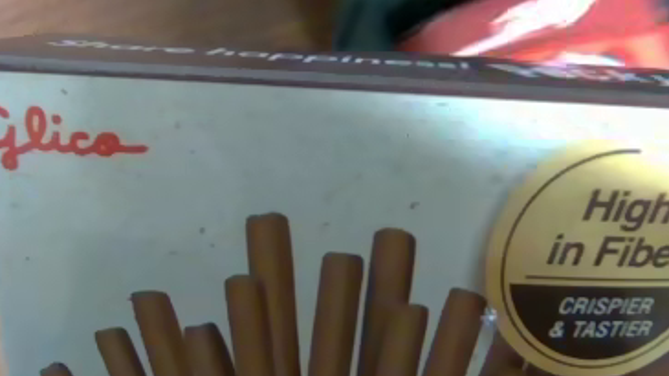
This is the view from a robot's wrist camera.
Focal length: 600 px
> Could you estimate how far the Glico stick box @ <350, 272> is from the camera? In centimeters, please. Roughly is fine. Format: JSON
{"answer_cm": 6}
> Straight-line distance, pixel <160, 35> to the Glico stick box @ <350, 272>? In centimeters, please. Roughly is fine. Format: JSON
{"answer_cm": 20}
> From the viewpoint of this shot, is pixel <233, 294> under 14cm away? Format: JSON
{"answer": true}
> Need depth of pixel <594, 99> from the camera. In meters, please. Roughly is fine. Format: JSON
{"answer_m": 0.05}
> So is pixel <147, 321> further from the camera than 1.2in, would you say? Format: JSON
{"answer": true}
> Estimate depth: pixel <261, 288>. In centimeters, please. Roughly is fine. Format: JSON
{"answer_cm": 6}
